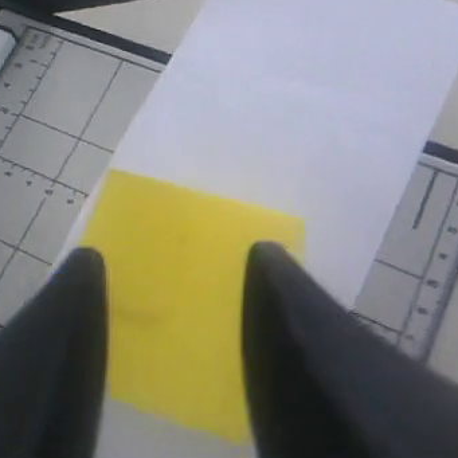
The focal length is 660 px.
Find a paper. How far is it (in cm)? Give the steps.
Position in the image: (173, 245)
Endpoints: (146, 410), (206, 194)
Size in pixels = sqrt((206 - 146)^2 + (410 - 194)^2) = 224 px
Real size ≈ 6.1 cm
Distance = focal length * real size / size in pixels = 660 * 6.1 / 224 = 18.0 cm
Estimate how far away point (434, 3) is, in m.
0.273
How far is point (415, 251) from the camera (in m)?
0.234
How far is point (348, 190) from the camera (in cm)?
24.6
